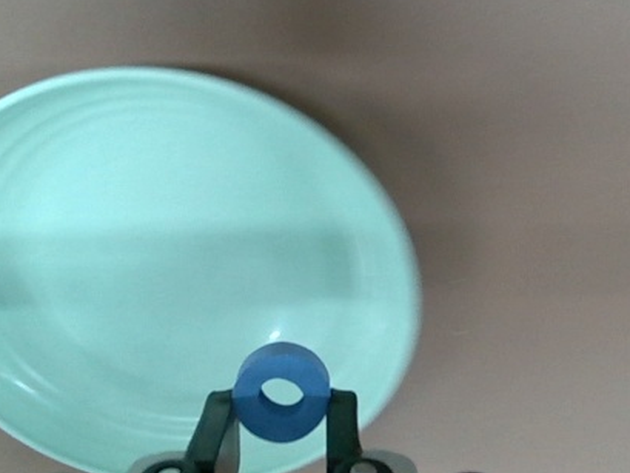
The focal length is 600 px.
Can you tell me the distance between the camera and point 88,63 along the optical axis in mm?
216

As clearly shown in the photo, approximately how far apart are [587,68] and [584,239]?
7.4 centimetres

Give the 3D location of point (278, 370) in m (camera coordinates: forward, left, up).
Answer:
(0.153, 0.009, -0.034)

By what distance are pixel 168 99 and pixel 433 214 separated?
0.375 ft

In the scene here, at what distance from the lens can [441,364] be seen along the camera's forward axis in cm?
28.4

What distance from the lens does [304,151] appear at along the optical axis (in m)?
0.22

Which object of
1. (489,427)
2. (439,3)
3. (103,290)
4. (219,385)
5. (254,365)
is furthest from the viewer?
(489,427)

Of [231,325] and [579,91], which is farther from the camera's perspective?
[231,325]

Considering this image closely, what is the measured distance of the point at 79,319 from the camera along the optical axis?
0.27 metres

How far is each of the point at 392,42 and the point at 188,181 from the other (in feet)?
0.31

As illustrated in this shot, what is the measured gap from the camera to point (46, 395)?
10.86 inches

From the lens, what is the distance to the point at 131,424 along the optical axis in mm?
288

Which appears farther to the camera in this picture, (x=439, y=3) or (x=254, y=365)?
(x=439, y=3)

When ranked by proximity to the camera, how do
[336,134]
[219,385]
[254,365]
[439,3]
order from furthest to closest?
[219,385] → [336,134] → [439,3] → [254,365]

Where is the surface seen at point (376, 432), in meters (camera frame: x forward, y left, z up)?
(0.306, -0.031, -0.098)

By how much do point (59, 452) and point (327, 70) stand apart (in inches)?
8.19

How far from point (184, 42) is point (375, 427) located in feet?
0.67

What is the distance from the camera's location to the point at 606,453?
31.4cm

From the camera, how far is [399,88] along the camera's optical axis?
0.722 ft

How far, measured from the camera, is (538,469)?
31.9 centimetres

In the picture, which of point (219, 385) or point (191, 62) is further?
point (219, 385)

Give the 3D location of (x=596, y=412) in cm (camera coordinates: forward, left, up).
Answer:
(30.0, -14.0, -8.7)

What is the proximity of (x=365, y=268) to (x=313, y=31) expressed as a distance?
0.10m
